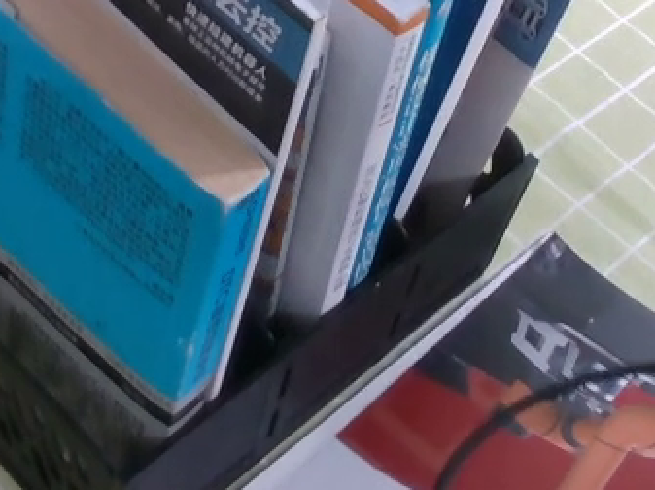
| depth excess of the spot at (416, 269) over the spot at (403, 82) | 15.2 cm |
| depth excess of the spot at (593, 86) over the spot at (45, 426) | 24.6 cm |
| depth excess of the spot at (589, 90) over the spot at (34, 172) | 30.8 cm |
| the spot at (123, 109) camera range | 35.5 cm |
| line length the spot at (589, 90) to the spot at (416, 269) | 24.7 cm |
